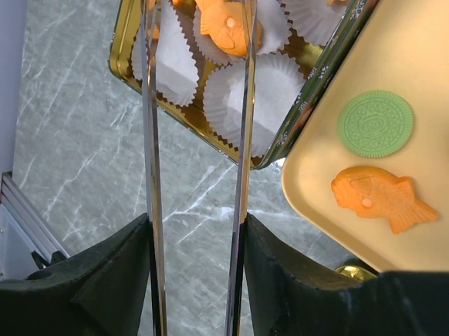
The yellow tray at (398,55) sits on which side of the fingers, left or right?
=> Right!
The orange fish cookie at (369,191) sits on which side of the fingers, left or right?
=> Right!
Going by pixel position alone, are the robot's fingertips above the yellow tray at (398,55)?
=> No.
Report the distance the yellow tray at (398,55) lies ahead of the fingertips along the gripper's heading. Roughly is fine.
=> Looks like 10 centimeters.
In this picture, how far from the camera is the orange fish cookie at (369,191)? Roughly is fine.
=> It's about 20 centimeters away.
